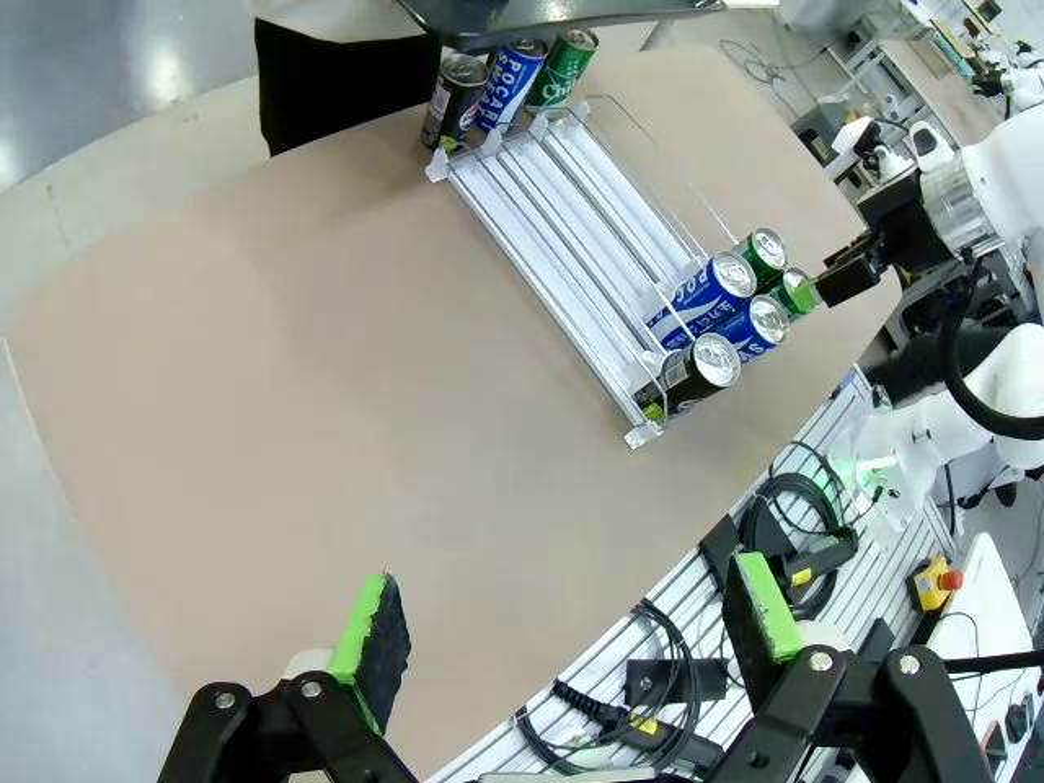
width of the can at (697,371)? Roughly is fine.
Looks like 0.05 m.
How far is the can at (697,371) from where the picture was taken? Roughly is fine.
Roughly 0.51 m from the viewpoint.
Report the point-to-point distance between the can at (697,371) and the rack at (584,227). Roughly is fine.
roughly 0.25 m
